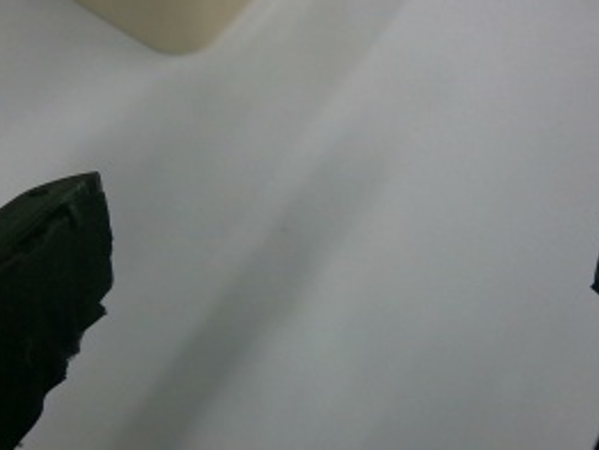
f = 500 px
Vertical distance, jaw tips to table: 5.1 inches
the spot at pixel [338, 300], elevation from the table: 0.0 inches
